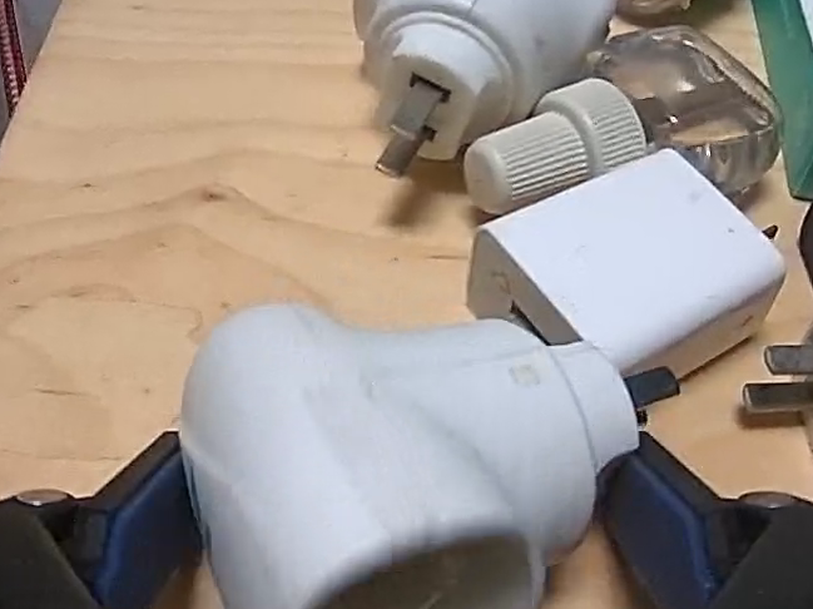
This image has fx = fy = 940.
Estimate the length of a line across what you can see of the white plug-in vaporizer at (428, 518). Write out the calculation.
Actual span ≈ 5.5 cm
Endpoints: (193, 500), (584, 530)
Apparent span = √((584 − 193)² + (530 − 500)²) = 392 px
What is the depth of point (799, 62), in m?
0.232
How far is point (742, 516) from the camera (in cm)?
10.8
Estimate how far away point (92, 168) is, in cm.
21.8
